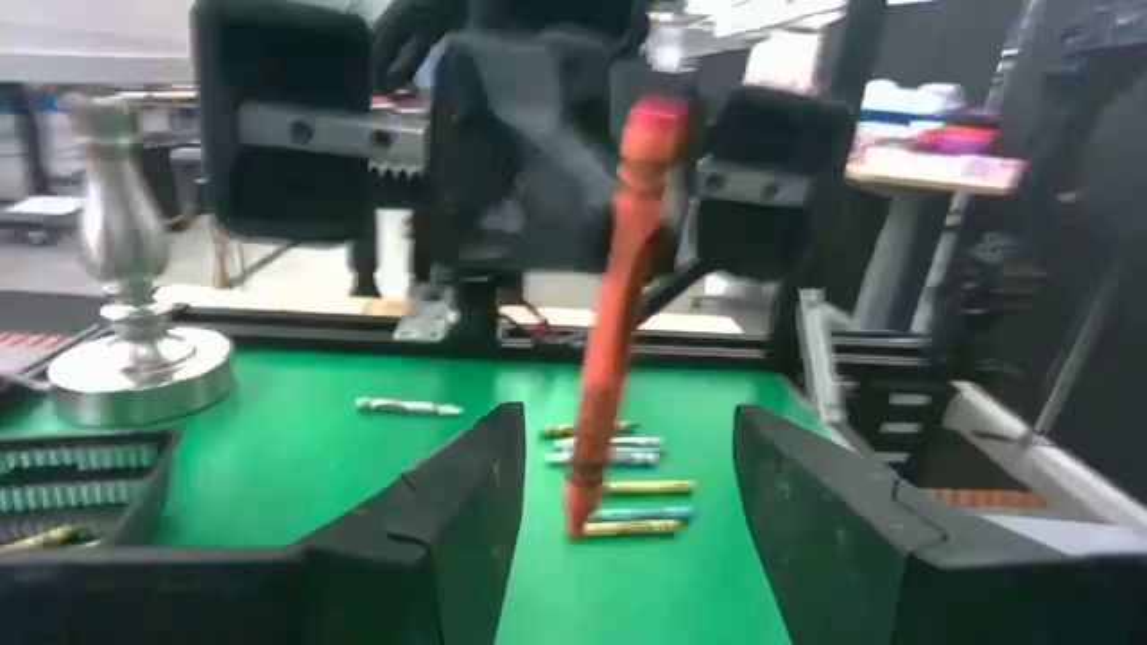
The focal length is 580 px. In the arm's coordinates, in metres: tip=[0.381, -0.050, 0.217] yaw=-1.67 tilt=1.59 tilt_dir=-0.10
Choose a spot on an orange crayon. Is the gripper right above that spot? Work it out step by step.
Orange crayon: pixel (617, 307)
Spot straight below the gripper: (632, 429)
Error right in the picture ~ -0.006 m
Error up in the picture ~ -0.001 m
Picture right, in the arm's axes = (cos(yaw), sin(yaw)) = (cos(-1.67), sin(-1.67)) = (-0.099, -0.995)
Picture up, in the arm's axes = (-sin(yaw), cos(yaw)) = (0.995, -0.099)
Move = error right * picture right + error up * picture up = -0.006 * (-0.099, -0.995) + (-0.001) * (0.995, -0.099) = (0.000, 0.006) m
Goal = tip + move = (0.381, -0.050) + (0.000, 0.006) = (0.381, -0.044) m
Distance to move = sqrt(0.000**2 + 0.006**2) = 0.006 m
Lined up (within 0.02 m)? 0.006 < 0.02, so yes
